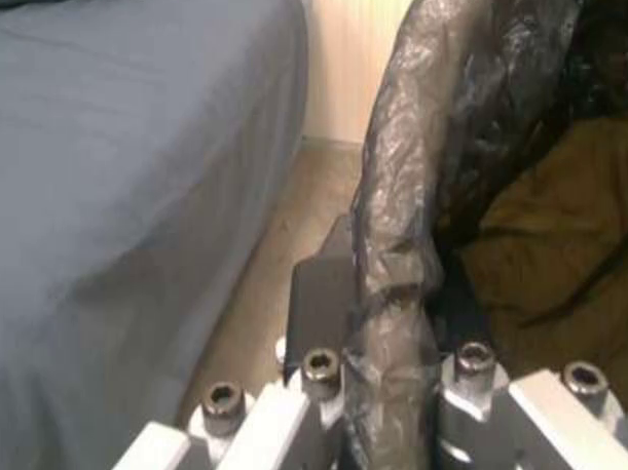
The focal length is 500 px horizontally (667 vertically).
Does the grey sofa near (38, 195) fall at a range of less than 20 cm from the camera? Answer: No.
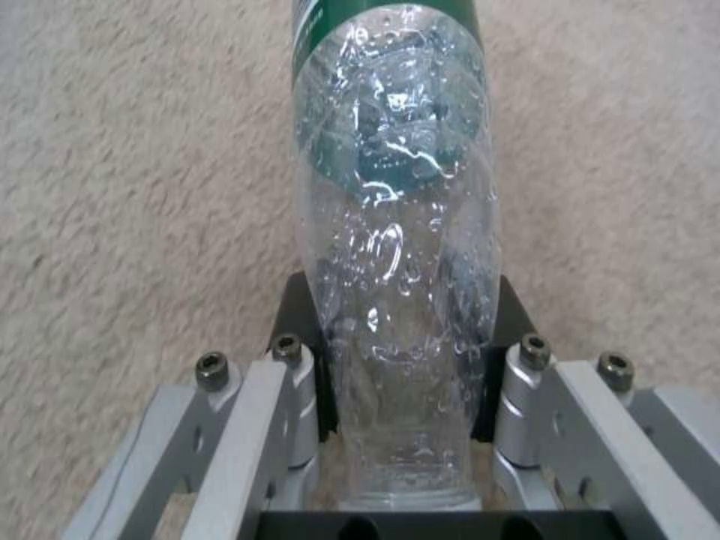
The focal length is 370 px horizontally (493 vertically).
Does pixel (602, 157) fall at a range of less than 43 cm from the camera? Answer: Yes.
